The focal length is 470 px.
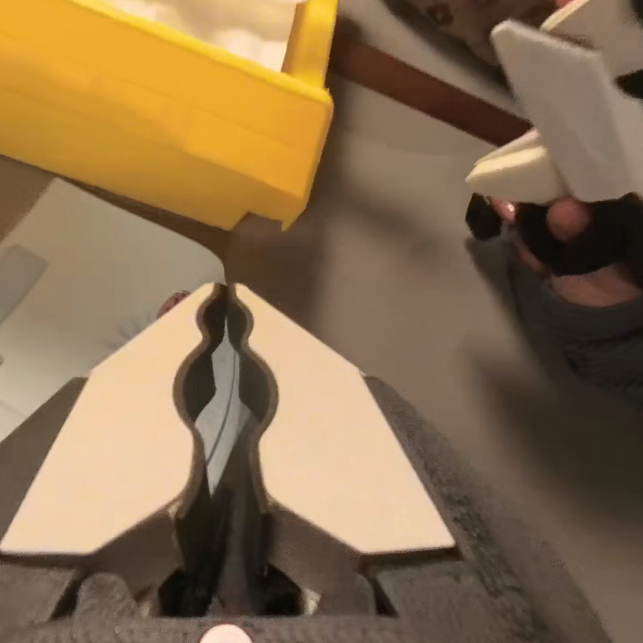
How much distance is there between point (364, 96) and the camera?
1.016 feet

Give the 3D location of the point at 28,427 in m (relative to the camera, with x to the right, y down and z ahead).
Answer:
(-0.052, 0.019, 0.074)

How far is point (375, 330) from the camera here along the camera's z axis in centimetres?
24.8

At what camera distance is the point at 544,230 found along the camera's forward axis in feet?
0.69

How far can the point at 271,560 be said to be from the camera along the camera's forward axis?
0.07 metres

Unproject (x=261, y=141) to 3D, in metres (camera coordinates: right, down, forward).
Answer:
(-0.022, -0.060, 0.158)

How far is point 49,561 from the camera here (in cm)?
5.6

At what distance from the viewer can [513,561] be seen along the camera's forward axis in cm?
6.9

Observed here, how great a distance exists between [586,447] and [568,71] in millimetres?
203

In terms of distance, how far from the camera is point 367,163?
0.951 ft

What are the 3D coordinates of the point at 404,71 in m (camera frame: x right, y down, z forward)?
(0.046, -0.159, 0.323)

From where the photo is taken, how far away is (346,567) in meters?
0.07

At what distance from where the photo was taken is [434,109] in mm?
338

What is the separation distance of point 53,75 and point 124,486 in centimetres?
13.8
